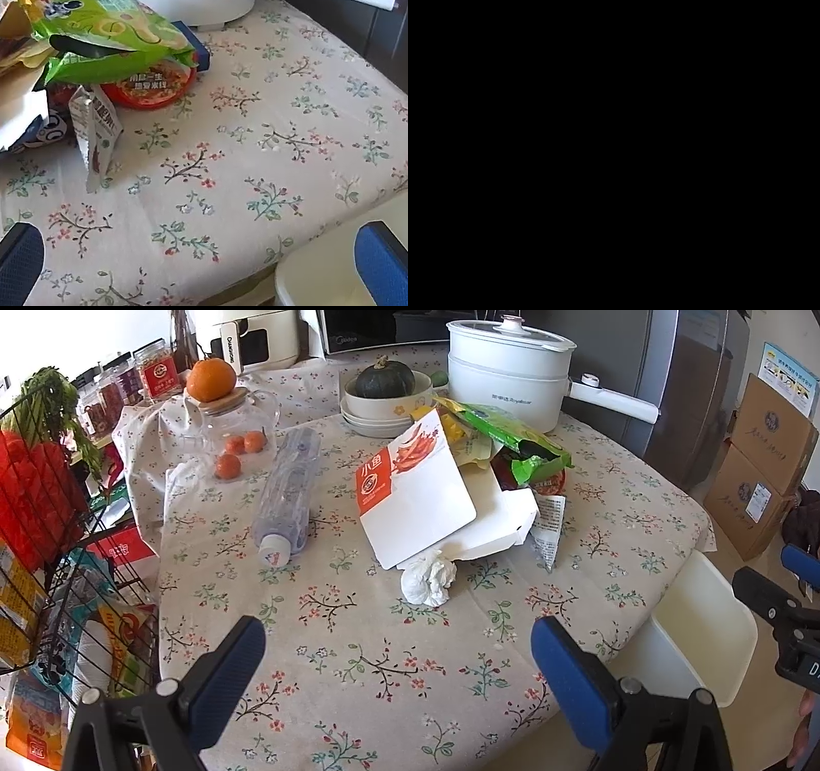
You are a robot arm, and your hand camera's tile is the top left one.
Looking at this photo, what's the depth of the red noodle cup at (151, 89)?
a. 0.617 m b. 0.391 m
b. 0.391 m
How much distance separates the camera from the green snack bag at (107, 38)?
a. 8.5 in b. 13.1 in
b. 13.1 in
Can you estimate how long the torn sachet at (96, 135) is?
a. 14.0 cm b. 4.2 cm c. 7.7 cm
c. 7.7 cm
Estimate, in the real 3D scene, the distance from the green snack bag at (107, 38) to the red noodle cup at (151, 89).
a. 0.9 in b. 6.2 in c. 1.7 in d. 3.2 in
d. 3.2 in
